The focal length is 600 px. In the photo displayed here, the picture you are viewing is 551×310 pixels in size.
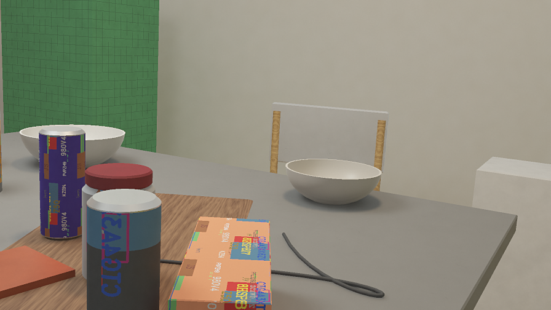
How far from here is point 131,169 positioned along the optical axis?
1.998ft

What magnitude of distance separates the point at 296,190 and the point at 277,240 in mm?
273

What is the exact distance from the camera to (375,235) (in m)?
0.818

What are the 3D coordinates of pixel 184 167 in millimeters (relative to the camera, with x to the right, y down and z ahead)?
(-180, 25, 1177)

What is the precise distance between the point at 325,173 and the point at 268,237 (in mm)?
516

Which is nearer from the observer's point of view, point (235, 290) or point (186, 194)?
point (235, 290)

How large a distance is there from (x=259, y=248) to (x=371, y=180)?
446 millimetres

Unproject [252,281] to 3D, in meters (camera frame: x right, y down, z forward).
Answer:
(-0.017, 0.095, 0.449)

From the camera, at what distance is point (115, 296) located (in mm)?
422

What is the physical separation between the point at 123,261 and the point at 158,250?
0.029m

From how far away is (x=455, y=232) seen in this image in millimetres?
851

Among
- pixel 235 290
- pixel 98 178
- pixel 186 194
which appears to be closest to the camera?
pixel 235 290

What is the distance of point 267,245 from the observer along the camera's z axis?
0.532m

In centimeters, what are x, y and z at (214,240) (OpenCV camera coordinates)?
(-5.5, 7.7, 53.7)

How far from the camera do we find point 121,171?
59.8 centimetres

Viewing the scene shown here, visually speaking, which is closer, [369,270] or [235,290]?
[235,290]

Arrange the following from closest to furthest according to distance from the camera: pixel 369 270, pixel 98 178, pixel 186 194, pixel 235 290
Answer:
pixel 235 290 < pixel 98 178 < pixel 369 270 < pixel 186 194

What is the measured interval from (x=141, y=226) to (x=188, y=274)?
0.203 feet

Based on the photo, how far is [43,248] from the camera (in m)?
0.697

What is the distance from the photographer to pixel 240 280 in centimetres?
44.9

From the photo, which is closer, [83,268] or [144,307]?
[144,307]

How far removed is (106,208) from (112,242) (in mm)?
24

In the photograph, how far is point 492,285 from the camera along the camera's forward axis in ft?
5.691
